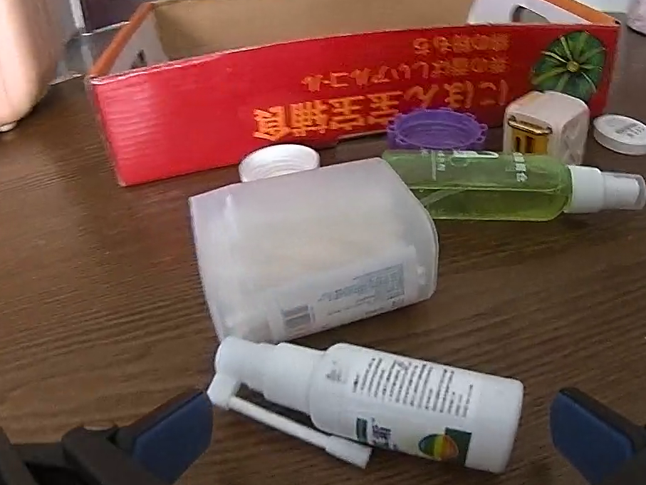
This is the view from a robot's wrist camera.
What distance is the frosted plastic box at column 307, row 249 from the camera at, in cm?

Approximately 17.0cm

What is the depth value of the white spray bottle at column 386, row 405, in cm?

Approximately 14.5cm

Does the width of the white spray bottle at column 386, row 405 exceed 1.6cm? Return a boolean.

True

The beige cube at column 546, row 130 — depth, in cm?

Approximately 25.1cm

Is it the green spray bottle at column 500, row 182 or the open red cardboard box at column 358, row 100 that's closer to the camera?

The green spray bottle

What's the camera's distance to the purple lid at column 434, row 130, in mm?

Approximately 284mm

